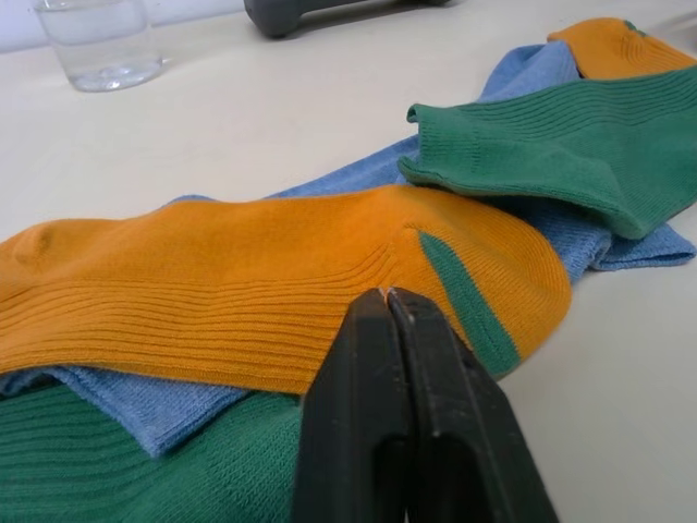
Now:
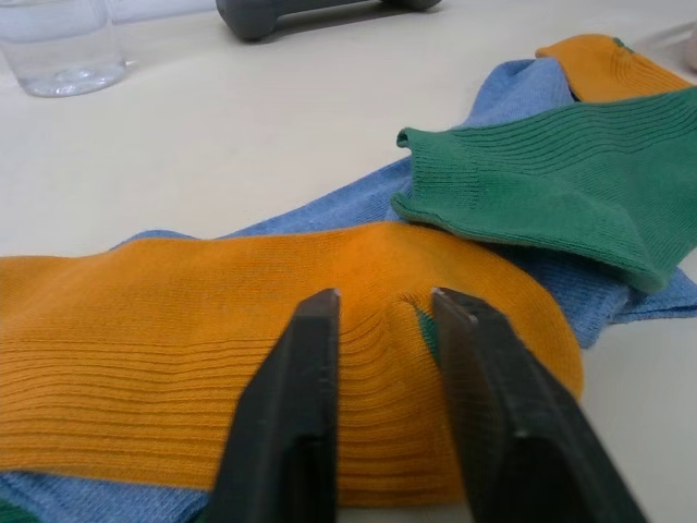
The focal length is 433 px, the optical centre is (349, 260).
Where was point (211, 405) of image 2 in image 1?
[240, 325]
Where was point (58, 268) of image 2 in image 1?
[109, 227]
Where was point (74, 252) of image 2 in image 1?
[121, 217]
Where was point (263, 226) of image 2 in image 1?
[285, 192]
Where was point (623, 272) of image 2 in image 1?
[601, 216]
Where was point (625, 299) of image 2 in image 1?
[608, 242]
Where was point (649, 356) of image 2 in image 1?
[631, 297]
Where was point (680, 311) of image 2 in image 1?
[664, 259]
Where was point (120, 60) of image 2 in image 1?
[157, 58]
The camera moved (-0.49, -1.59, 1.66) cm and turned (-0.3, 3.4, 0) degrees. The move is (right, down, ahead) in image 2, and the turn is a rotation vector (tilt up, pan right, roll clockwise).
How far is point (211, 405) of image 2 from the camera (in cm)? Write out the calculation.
Same point in image 1: (240, 325)
Lens distortion: small
With the camera's turn undone = (240, 325) rotated by (0.3, -3.4, 0) degrees = (212, 324)
Disparity in y = 324 - 405 = -81 px
Pixels from centre = 324 - 260 = 64 px
Depth = (focal length * move down - pixels from centre * move ahead) / disparity = (433 * (-1.59) - 64 * 1.66) / (-81) = (-688.47 - 106.24) / (-81) = -794.71 / (-81) = 9.8 cm
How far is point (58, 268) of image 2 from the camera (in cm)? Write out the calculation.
Same point in image 1: (109, 227)
Lens distortion: small
With the camera's turn undone = (109, 227) rotated by (0.3, -3.4, 0) degrees = (74, 223)
Disparity in y = 223 - 268 = -45 px
Pixels from centre = 223 - 260 = -37 px
Depth = (focal length * move down - pixels from centre * move ahead) / disparity = (433 * (-1.59) - (-37) * 1.66) / (-45) = (-688.47 - (-61.42)) / (-45) = -627.05 / (-45) = 13.9 cm
